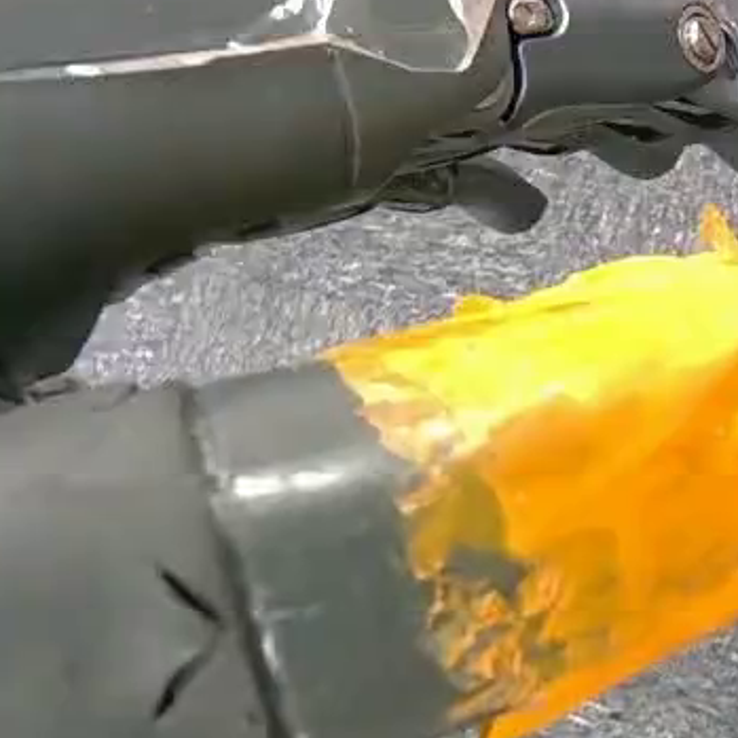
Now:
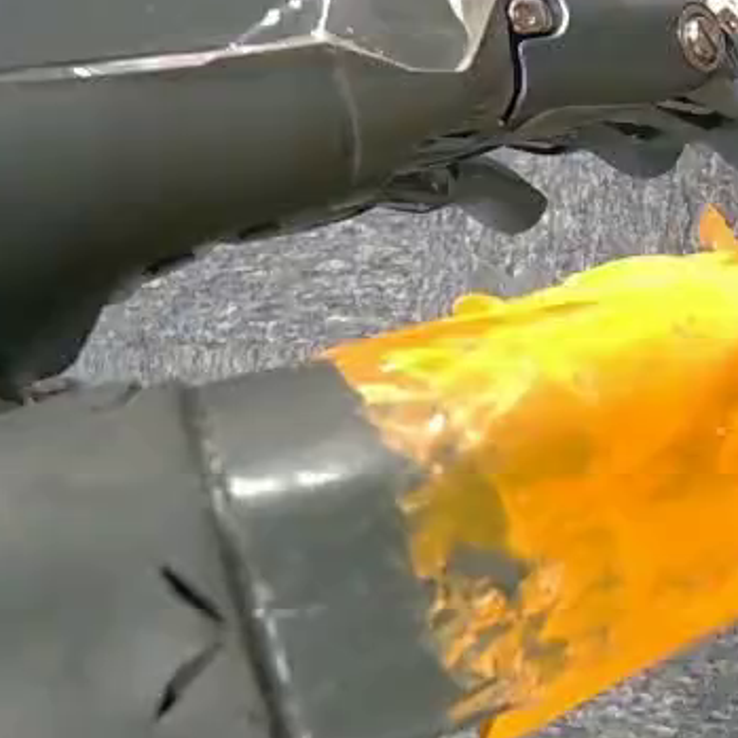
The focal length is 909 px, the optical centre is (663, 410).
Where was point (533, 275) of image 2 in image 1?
hidden
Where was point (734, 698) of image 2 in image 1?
out of view
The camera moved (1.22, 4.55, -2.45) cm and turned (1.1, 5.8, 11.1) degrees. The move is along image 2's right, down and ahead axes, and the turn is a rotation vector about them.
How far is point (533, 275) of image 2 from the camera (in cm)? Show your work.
In image 1: hidden, so can't triangulate
Estimated depth ≈ 83.5 cm
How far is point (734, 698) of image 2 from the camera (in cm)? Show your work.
In image 1: out of view, so can't triangulate
Estimated depth ≈ 69.0 cm
